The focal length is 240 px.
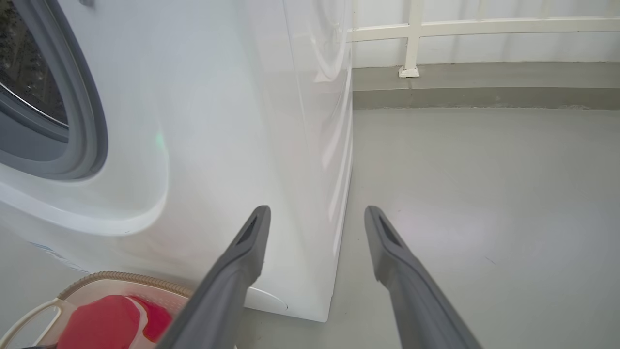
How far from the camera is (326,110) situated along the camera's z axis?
0.859 ft

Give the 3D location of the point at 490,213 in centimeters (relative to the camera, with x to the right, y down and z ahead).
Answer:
(39.6, 8.5, 50.4)

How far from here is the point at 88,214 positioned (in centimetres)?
30.7

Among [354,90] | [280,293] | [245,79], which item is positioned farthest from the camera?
[354,90]

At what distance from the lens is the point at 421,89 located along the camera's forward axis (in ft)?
2.771

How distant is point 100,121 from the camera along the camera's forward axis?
189mm

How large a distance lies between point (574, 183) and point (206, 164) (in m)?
0.784

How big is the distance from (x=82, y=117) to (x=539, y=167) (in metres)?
0.867

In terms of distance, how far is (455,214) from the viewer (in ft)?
1.693

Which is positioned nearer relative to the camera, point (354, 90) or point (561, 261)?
point (561, 261)

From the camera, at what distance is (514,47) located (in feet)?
2.992

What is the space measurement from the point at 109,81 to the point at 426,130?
80.7 centimetres

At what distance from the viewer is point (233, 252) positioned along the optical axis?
79mm

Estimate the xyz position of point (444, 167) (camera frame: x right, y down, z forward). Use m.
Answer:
(0.367, -0.016, 0.632)

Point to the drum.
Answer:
(24, 72)

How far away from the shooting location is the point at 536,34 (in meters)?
0.865

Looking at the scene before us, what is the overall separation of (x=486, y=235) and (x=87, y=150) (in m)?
0.631

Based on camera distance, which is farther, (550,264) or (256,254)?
(550,264)
